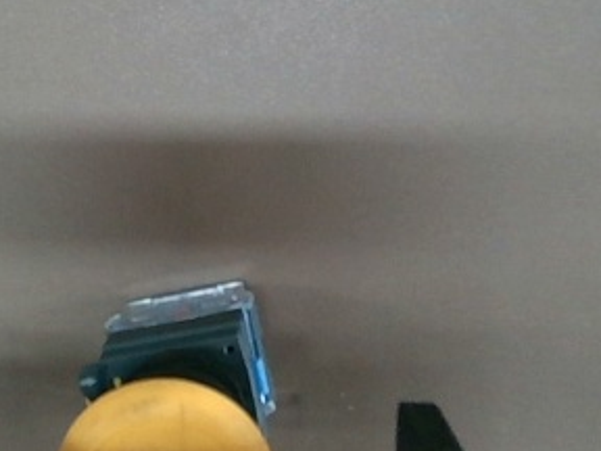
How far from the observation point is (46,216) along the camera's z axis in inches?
8.19

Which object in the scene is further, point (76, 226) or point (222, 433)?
point (76, 226)

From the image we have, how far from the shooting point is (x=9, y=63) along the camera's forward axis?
20.0 centimetres

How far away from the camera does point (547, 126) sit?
0.696 ft

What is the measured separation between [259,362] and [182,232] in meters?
0.04

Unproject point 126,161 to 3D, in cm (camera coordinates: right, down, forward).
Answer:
(-4.5, -1.7, 20.7)

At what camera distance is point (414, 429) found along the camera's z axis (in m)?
0.14

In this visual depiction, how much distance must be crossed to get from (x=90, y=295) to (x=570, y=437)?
0.434 feet

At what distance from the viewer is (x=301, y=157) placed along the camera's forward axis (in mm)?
209

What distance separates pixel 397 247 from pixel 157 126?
0.07 m

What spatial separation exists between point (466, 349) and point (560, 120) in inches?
2.54

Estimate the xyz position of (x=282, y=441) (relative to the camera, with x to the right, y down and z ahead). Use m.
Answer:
(-0.005, 0.057, 0.224)

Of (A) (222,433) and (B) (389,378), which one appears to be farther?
(B) (389,378)

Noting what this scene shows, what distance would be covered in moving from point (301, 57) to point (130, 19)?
45 mm

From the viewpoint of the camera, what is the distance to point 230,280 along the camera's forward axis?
8.44 inches

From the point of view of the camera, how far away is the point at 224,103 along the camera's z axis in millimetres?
205

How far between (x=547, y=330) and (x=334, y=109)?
0.264ft

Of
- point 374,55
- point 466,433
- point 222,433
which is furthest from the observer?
point 466,433

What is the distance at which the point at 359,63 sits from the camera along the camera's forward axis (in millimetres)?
206

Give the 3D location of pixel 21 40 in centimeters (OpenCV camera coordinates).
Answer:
(-7.2, -4.7, 19.9)

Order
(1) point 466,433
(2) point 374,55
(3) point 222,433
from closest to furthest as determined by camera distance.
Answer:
1. (3) point 222,433
2. (2) point 374,55
3. (1) point 466,433

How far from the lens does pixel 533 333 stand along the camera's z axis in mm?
222

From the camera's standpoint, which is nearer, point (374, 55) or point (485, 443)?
point (374, 55)
